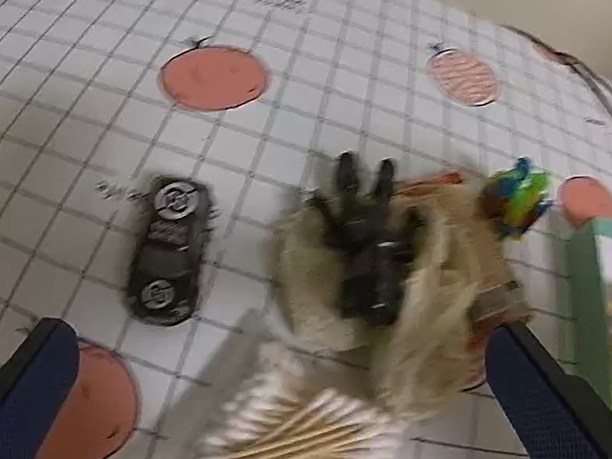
Query: If a spotlight crossed the photo starting at the right edge, would it light the black toy car before or after lighting the centre?
(A) after
(B) before
Result: A
Query: Cutting the print down the middle and keeping only the left piece, would you still have most of the black toy car?
(A) no
(B) yes
Result: B
